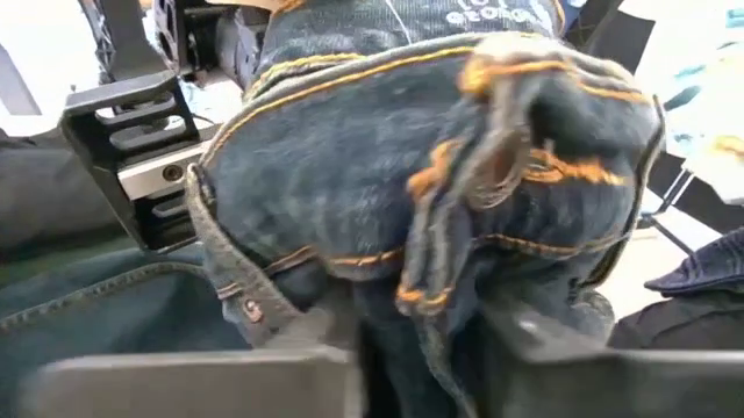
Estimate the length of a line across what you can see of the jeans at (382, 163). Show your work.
Real span ≈ 9.4 cm
Edges: (247, 101), (609, 269)
Apparent span = √((609 − 247)² + (269 − 101)²) = 399 px
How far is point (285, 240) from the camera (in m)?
0.084
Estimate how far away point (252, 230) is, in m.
0.086
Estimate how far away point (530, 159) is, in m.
0.076
